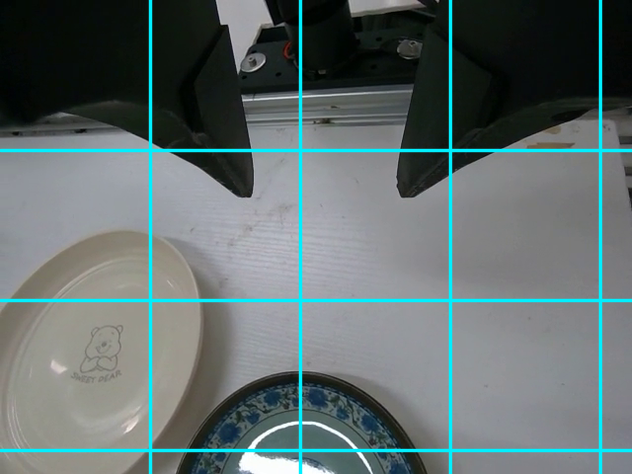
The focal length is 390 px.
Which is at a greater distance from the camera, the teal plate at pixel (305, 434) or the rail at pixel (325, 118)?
The rail
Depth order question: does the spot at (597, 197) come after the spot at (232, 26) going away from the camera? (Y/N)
N
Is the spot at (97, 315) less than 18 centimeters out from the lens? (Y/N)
N
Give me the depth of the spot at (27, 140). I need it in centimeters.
47.9 centimeters
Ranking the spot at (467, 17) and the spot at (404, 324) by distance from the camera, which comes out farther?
The spot at (404, 324)
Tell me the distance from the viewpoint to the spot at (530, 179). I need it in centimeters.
27.9 centimeters
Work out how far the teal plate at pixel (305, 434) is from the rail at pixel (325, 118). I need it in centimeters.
26.5 centimeters
